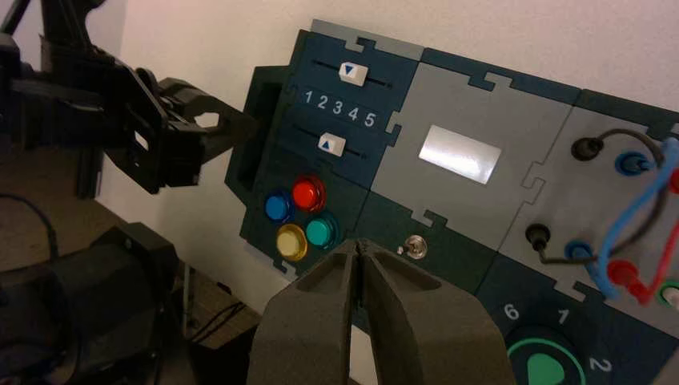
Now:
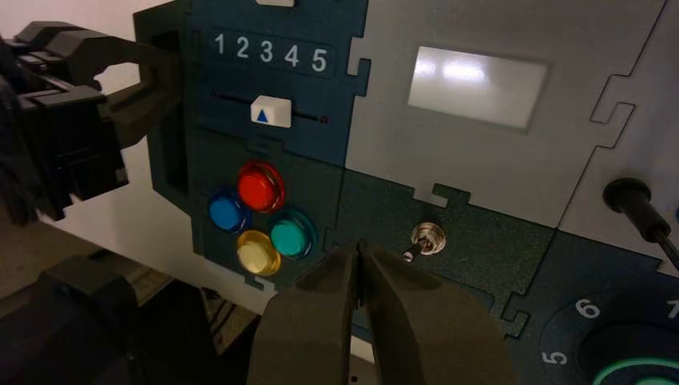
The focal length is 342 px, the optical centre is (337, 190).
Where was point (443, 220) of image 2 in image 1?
[428, 236]
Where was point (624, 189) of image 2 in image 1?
[534, 228]
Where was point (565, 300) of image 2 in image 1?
[498, 303]
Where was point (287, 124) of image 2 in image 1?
[339, 154]
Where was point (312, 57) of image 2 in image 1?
[366, 117]
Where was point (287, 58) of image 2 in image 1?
[350, 114]
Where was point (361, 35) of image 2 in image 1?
[399, 111]
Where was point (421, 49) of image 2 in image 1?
[432, 126]
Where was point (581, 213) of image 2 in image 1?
[512, 243]
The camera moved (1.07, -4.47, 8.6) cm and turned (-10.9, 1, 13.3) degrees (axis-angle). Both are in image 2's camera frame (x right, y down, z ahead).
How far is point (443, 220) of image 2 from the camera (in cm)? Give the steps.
Same point in image 1: (428, 236)
Lens distortion: small
Without the rotation = (428, 236) rotated by (10.9, -1, -13.3) degrees = (422, 150)
Parallax in y = 150 − 220 = -70 px
Pixels from centre = 150 − 190 = -40 px
Depth = (focal length × move down − pixels from centre × move ahead) ÷ parallax = (342 × (-4.47) − (-40) × 8.6) ÷ (-70) = (-1528.74 − (-344)) ÷ (-70) = -1184.74 ÷ (-70) = 16.9 cm
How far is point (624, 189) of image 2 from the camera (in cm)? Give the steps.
Same point in image 1: (534, 228)
Lens distortion: small
Without the rotation = (534, 228) rotated by (10.9, -1, -13.3) degrees = (524, 118)
Parallax in x = 524 − 624 = -100 px
Pixels from centre = 524 − 337 = 187 px
Depth = (focal length × move right − pixels from centre × move ahead) ÷ parallax = (342 × 1.07 − 187 × 8.6) ÷ (-100) = (365.94 − 1608.2) ÷ (-100) = -1242.26 ÷ (-100) = 12.4 cm
